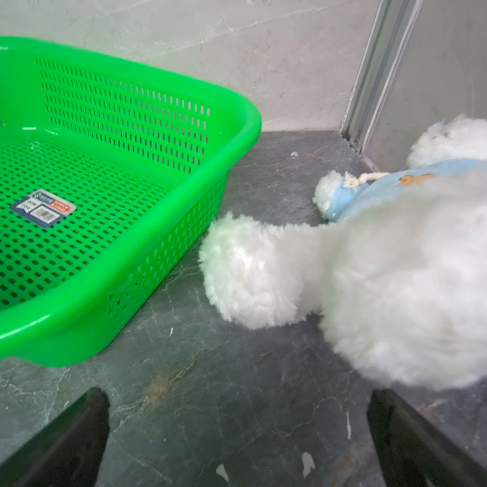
gripper-frame in-plane fingertip move to the green basket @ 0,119 ... Left: 28.9cm / up: 6.8cm
lateral and vertical end effector move to the white plush bear @ 438,276 ... Right: 5.4cm / up: 4.6cm
jaw tips to the green basket forward along the gripper's pointing direction ... 28.1cm
